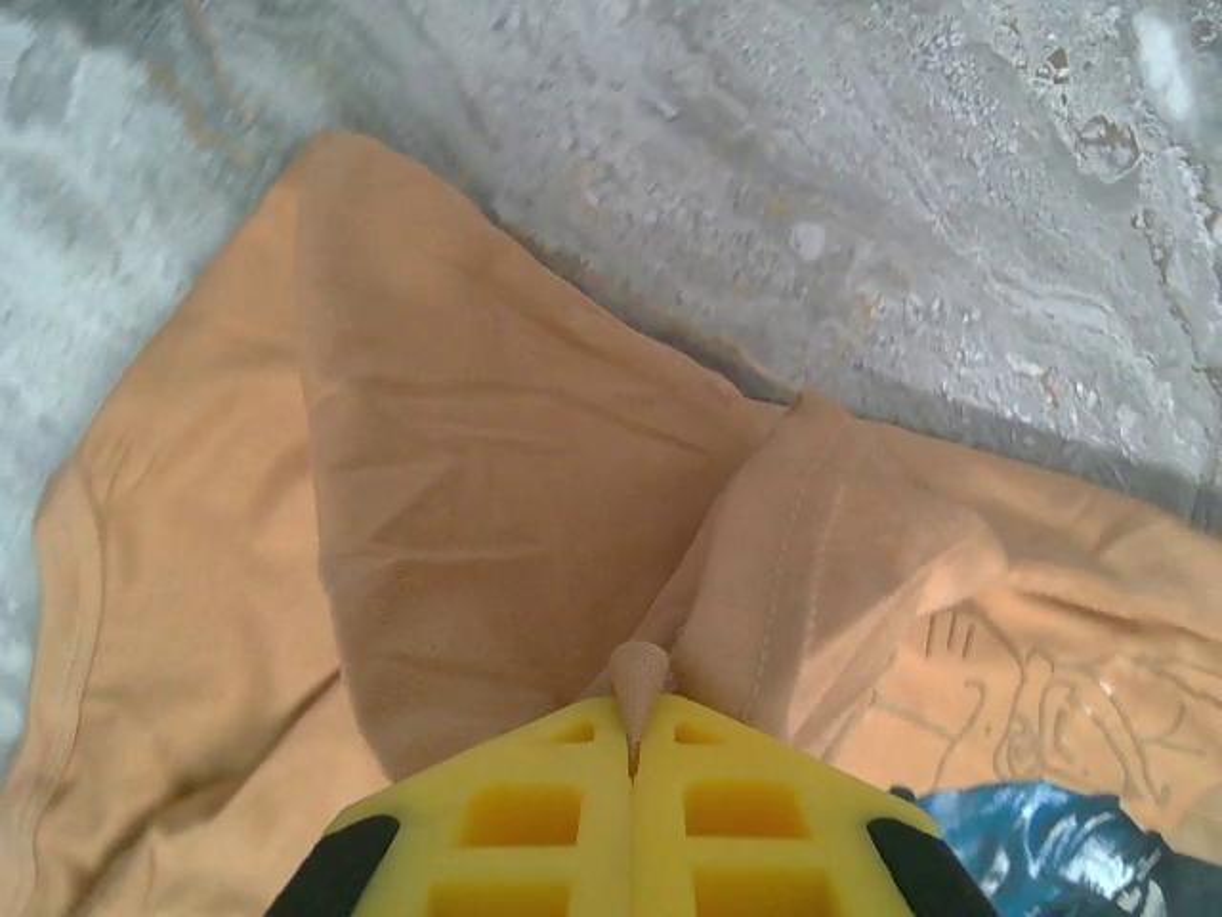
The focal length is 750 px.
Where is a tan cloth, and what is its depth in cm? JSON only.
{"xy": [545, 491], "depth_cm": 20.6}
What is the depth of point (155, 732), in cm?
21.3
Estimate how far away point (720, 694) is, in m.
0.12
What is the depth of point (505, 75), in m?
0.18
